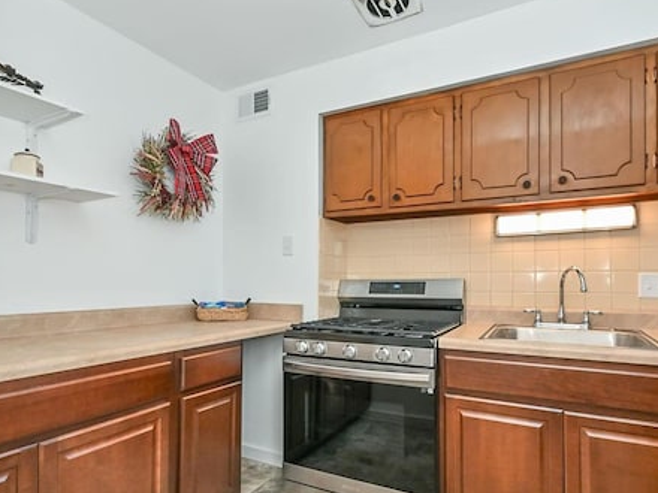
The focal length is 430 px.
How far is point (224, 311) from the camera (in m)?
2.533
